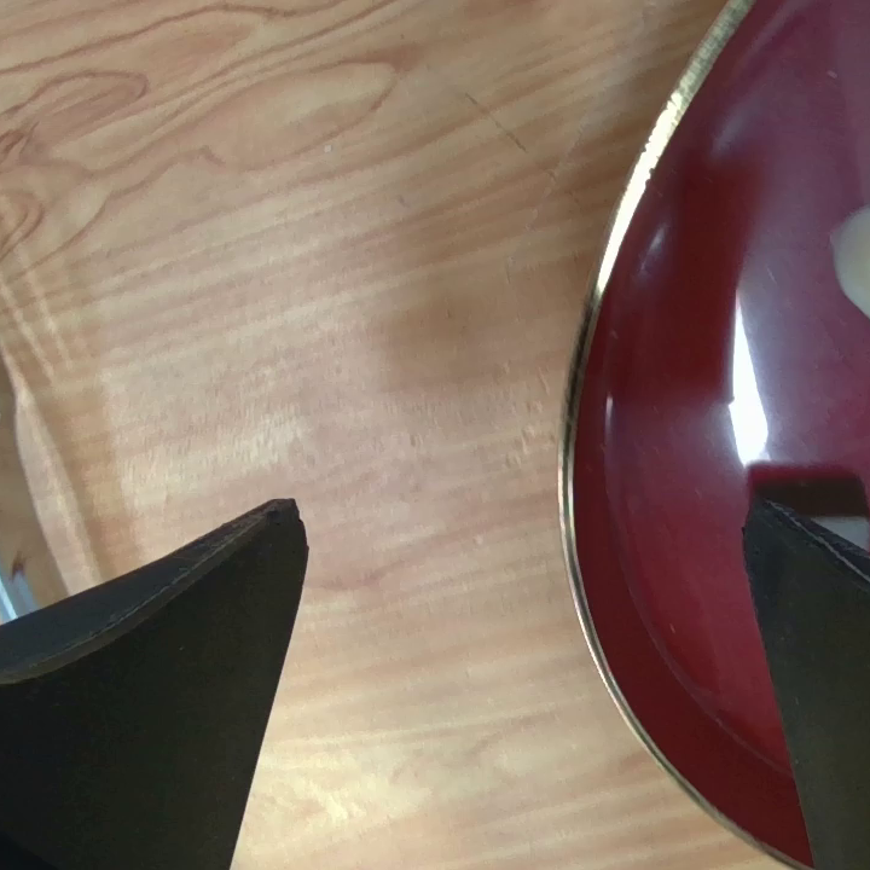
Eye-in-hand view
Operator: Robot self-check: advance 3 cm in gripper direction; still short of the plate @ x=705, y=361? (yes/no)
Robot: Yes.
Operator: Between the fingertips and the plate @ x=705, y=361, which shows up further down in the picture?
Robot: The fingertips.
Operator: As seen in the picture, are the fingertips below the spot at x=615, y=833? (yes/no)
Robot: No.
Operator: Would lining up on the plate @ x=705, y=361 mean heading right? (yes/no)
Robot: Yes.
